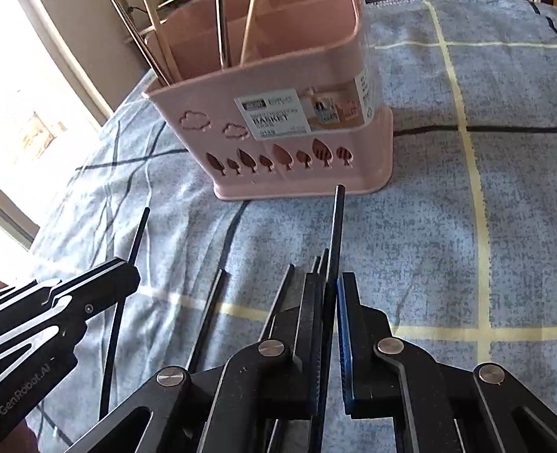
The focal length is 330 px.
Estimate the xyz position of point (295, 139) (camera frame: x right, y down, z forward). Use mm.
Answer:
(10, -54, 198)

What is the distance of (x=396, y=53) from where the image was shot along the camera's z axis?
30.2 centimetres

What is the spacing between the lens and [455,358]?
13.4cm

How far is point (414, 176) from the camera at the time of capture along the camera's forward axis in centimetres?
20.6

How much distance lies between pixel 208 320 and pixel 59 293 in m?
0.099

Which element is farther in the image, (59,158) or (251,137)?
(59,158)

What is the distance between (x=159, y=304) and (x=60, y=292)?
8.9 centimetres

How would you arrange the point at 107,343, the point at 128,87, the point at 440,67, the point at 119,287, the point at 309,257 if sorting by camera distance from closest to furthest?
the point at 119,287 → the point at 309,257 → the point at 107,343 → the point at 440,67 → the point at 128,87

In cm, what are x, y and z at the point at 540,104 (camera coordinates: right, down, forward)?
(21.4, -9.9, 18.9)

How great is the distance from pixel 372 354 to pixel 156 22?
0.246 meters

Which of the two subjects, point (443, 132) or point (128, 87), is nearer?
point (443, 132)

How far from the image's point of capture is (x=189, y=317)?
8.48 inches

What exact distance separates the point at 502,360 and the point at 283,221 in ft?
0.541

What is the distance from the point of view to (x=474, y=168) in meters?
0.188

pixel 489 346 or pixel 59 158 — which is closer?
pixel 489 346

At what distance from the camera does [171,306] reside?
0.225 m

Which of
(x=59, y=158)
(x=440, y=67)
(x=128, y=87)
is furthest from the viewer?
(x=59, y=158)

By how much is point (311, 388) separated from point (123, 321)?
216 mm

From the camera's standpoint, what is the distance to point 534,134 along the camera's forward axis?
7.04 inches

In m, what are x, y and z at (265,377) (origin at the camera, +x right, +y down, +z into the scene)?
(-0.004, 0.038, 0.075)

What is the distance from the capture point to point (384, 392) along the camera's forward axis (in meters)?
0.068

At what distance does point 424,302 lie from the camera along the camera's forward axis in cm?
15.8

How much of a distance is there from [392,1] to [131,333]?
0.527 meters
